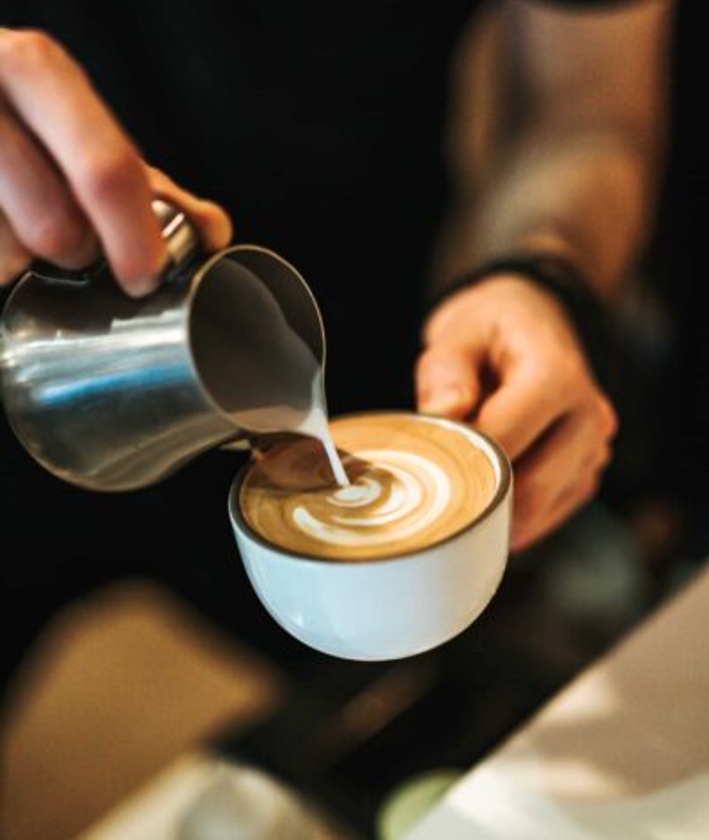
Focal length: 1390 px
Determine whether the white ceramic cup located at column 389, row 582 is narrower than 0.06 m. No.
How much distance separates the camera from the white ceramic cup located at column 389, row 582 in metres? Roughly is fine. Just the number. 0.47
